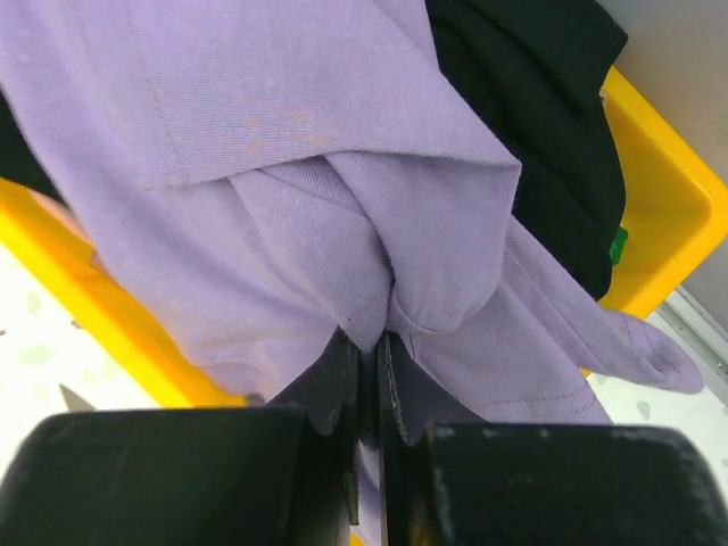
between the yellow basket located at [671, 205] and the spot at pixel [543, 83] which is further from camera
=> The yellow basket located at [671, 205]
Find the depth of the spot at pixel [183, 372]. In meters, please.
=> 0.195 m
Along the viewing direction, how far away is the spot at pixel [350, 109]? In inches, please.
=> 4.5 in
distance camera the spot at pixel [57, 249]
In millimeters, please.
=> 190 mm
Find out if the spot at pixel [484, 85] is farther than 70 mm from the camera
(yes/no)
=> Yes
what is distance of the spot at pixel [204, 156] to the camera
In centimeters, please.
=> 12.1 cm
